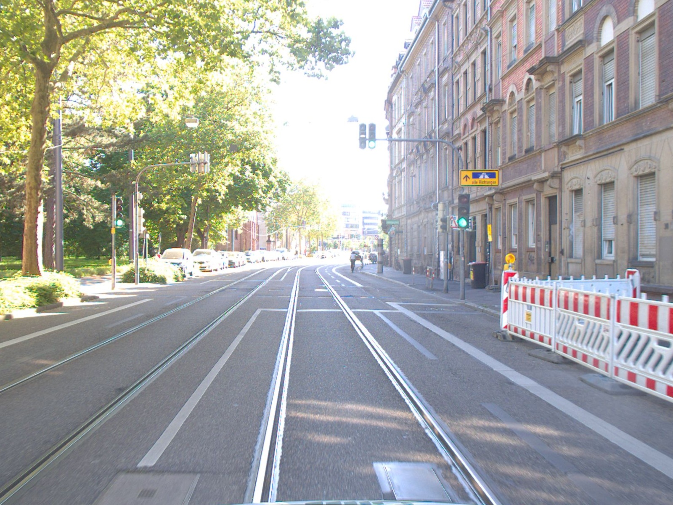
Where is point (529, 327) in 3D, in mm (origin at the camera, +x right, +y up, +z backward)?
(3244, -1204, -11512)

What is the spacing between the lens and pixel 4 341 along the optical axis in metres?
11.7

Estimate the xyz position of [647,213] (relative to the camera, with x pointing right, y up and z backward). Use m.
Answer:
(7.28, 0.86, -16.06)

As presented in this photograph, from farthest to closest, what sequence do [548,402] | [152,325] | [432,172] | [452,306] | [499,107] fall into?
[432,172] > [499,107] > [452,306] > [152,325] > [548,402]

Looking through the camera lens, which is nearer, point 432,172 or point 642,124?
point 642,124

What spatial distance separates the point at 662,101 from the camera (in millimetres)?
14835

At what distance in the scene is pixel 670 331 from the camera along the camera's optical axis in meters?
7.08

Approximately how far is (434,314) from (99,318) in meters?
7.99

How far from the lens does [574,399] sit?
7249mm

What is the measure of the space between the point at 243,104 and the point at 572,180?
94.8ft

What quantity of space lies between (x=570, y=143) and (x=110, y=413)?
17.0 m

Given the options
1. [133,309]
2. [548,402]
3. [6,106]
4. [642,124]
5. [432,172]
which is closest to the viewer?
[548,402]

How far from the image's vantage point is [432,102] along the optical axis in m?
41.8

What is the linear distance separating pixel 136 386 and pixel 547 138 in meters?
17.8

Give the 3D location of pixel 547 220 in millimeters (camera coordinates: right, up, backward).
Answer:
(6866, 983, -22239)

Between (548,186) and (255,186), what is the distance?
139ft

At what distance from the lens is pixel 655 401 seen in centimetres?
738

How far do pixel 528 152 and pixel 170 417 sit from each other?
20.1 meters

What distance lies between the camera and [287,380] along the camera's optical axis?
8.34 m

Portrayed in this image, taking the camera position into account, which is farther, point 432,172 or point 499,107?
point 432,172

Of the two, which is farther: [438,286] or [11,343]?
[438,286]

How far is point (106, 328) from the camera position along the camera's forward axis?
534 inches

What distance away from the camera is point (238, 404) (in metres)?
6.94
